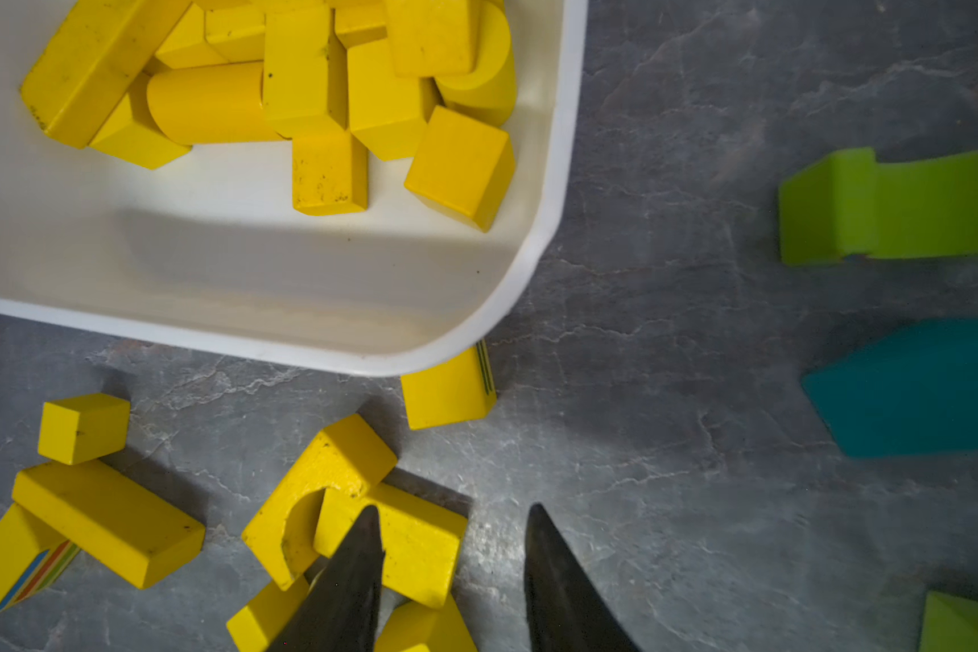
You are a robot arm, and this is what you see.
Compute the lateral displacement of the yellow block at [136, 533] from the center of the fingertips.
A: 0.14 meters right
B: 0.14 meters left
B
State the lateral offset of the white tray at [178, 254] with respect to the gripper tips.
A: 0.14 meters right
B: 0.14 meters left
B
find the forward offset of the white tray at [178, 254] from the fingertips along the gripper's pointing direction
A: 0.13 meters
B: 0.36 meters
C: 0.21 meters
A
How far in front of the tool tip does the yellow block at [136, 533] sit along the approach axis, ignoring sideways offset?
A: 0.03 meters
B: 0.05 meters
C: 0.02 meters
B
